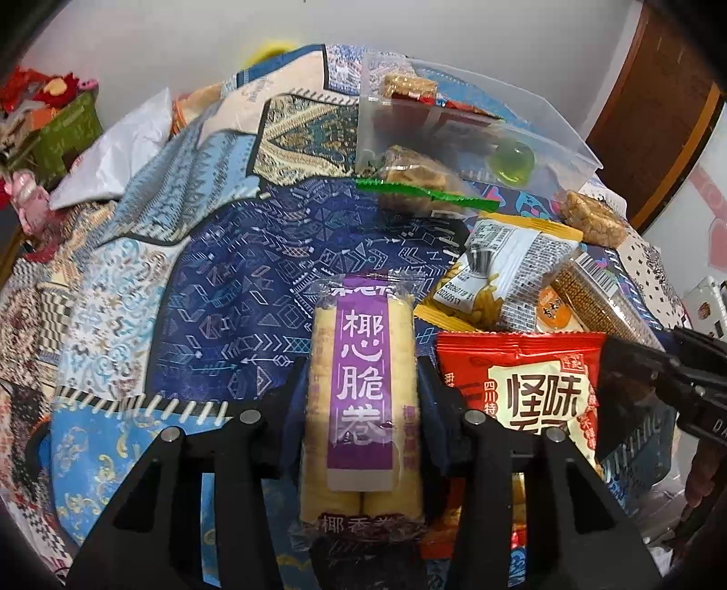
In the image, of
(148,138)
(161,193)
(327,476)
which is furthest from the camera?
(148,138)

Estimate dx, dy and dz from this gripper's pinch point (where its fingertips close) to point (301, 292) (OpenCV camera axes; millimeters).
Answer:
(-36, -35, 26)

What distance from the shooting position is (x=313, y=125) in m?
0.284

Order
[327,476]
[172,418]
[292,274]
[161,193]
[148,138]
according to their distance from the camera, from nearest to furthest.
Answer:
[327,476]
[172,418]
[292,274]
[161,193]
[148,138]

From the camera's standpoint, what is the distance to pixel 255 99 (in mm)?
286

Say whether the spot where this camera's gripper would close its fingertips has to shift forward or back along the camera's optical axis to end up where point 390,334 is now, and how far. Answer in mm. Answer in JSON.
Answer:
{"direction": "back", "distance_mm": 21}

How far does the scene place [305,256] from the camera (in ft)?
0.579

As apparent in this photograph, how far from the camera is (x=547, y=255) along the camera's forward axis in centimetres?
11.5

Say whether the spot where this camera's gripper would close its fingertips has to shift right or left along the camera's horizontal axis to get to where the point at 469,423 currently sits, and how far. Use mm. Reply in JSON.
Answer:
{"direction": "right", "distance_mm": 32}

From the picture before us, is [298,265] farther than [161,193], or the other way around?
[161,193]

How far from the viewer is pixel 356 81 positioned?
0.344 m

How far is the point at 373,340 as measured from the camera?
0.108 metres

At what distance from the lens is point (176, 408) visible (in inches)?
4.42

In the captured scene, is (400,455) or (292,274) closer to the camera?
(400,455)

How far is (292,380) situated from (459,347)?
0.066 meters

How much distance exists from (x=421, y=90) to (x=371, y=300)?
0.230 m

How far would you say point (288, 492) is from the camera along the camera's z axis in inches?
3.66

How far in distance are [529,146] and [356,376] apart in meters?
0.237

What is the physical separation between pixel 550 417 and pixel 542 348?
0.030 m

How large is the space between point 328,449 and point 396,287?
0.075m

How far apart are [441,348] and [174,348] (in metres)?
0.142

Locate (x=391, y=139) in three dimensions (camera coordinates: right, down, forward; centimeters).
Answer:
(2.2, -12.4, 20.1)

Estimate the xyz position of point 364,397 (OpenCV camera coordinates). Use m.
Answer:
(0.000, 0.037, 0.094)

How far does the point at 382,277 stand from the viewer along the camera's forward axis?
129 mm

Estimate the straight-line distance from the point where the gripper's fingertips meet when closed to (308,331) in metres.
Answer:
0.033

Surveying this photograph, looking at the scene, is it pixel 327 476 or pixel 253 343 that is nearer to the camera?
pixel 327 476

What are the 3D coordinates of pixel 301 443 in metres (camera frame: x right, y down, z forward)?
(-0.022, 0.054, 0.088)
